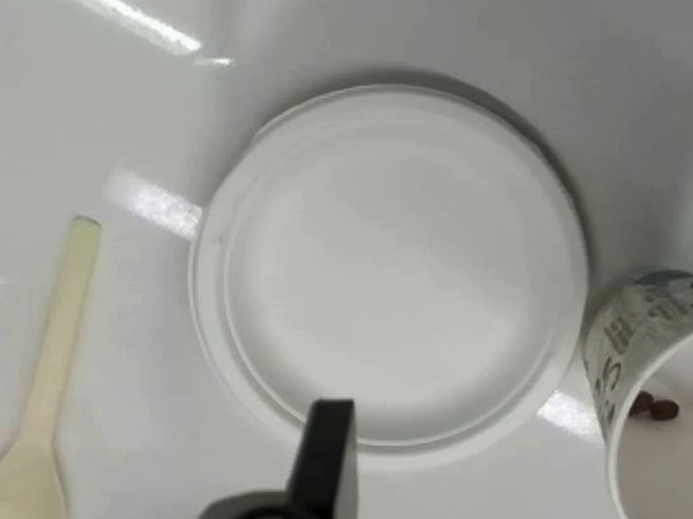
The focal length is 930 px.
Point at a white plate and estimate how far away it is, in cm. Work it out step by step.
Pixel: (391, 252)
Edges: (206, 217), (578, 327)
Size in the image = √((578 − 206)² + (327 − 217)²) = 388 px
Actual size ≈ 14.7 cm
Depth = focal length × actual size ÷ size in the image = 930 × 14.7 ÷ 388 = 35.2 cm
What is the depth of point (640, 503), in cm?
31.4
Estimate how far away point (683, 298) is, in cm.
30.6
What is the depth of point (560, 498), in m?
0.394
